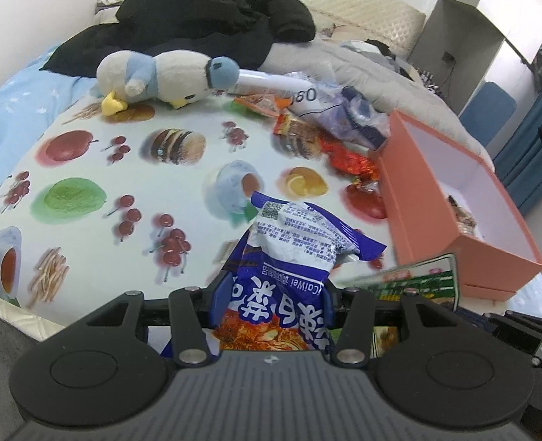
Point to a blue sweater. not found
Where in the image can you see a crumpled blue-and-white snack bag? x=291, y=247
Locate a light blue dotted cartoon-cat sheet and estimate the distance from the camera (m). no light blue dotted cartoon-cat sheet in view
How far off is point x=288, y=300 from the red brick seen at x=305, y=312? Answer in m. can't see any red brick
